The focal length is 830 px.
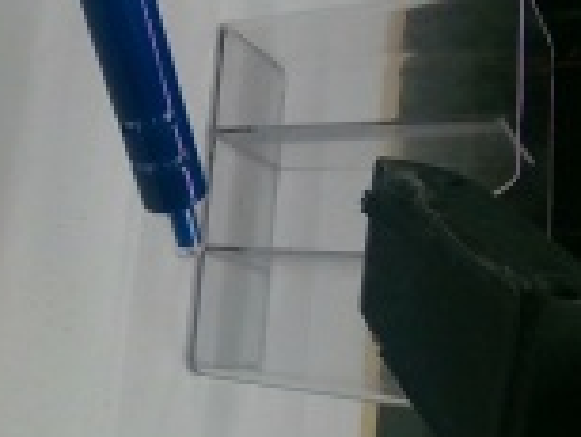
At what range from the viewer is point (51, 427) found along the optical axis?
0.215 meters

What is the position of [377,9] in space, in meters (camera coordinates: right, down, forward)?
(0.027, -0.068, 0.276)

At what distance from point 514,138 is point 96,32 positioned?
0.156 meters

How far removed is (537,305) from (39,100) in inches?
6.29

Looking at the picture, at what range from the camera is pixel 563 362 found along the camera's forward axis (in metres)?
0.078

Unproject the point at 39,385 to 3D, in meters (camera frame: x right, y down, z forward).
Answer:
(-0.065, 0.044, 0.210)

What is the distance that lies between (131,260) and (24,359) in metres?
0.054

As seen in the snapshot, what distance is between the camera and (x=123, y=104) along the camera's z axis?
0.415 ft

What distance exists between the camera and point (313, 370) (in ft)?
0.853

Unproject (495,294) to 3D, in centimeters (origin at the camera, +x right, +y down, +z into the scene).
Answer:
(1.8, 0.7, 8.1)

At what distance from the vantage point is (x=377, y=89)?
0.270 m

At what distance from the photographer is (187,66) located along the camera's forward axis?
0.276 m

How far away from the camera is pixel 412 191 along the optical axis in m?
0.097

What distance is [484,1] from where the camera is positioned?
0.261 m

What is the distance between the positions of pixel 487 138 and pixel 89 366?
0.428 ft

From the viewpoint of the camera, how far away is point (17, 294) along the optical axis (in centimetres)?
20.0

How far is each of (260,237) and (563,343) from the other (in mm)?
202
